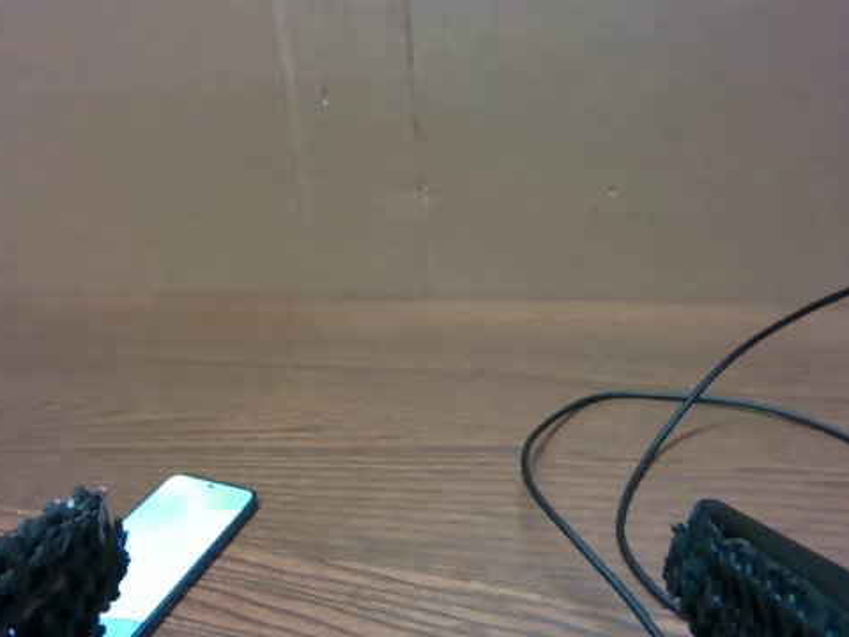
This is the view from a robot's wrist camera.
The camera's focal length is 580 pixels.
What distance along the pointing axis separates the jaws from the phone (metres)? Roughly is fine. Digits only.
0.20
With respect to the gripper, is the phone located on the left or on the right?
left
